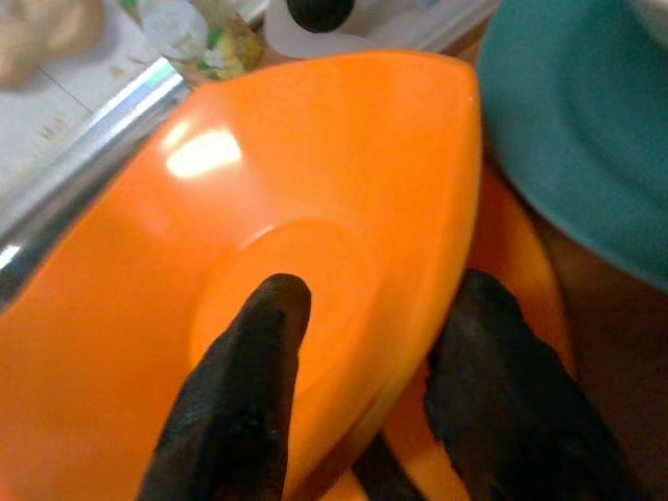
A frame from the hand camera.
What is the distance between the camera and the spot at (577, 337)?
Around 12.6 centimeters.

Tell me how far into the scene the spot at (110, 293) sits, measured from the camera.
Around 20.6 centimeters.

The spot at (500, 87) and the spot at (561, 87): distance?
Around 2.2 centimeters.

